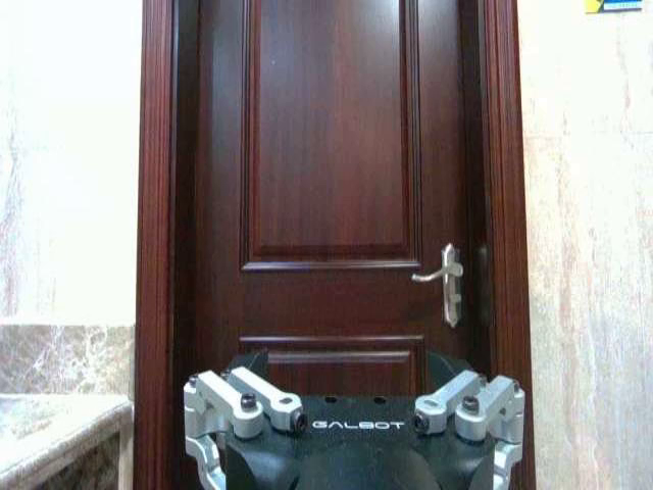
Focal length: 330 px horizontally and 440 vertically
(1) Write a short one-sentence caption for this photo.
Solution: A robot gripper faces a closed dark wooden door set between pale walls.
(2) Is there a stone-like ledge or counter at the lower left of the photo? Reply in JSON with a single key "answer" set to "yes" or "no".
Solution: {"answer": "yes"}
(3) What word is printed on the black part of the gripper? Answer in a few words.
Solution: GALBOT
(4) camera to the metal handle at pixel 446,282 distance pls
Round it. Say it as you would aloud.
Solution: Seventy-nine centimetres.
